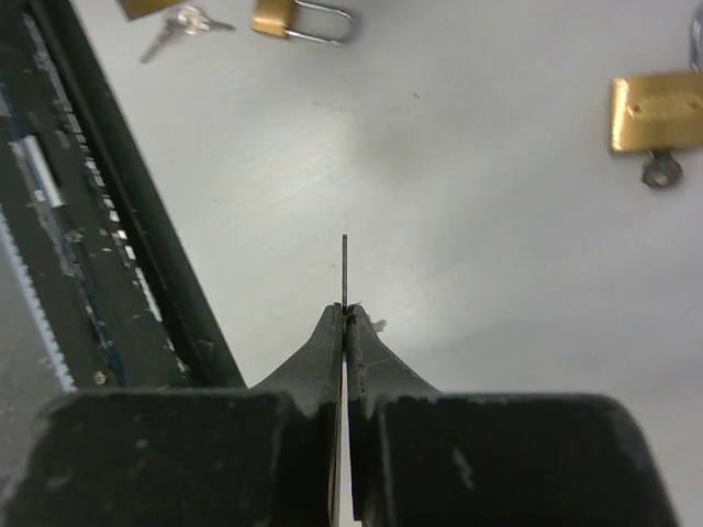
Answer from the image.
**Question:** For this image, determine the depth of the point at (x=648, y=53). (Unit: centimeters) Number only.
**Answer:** 23.8

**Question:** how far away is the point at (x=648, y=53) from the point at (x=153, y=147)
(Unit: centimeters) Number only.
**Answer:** 34.2

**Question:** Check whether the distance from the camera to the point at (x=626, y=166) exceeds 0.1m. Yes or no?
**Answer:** yes

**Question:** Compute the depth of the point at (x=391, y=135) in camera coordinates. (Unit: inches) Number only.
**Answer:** 11.2

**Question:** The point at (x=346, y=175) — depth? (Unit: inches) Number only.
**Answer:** 11.6

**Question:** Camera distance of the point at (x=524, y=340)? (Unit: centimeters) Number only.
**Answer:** 26.6

